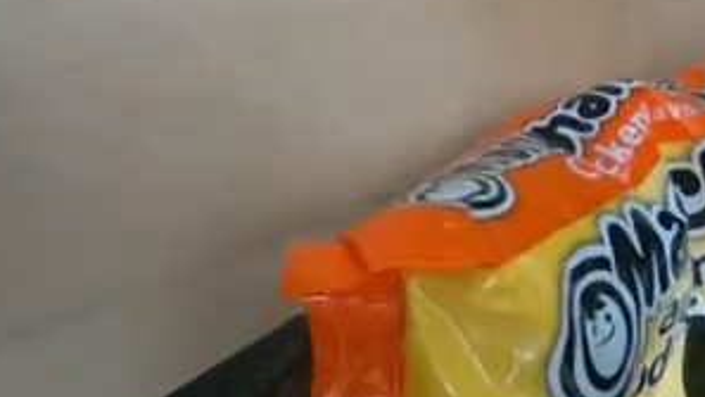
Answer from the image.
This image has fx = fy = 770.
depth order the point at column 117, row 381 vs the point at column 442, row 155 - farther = the point at column 442, row 155
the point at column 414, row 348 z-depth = 0.097 meters
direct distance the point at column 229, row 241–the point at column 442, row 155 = 0.042 meters
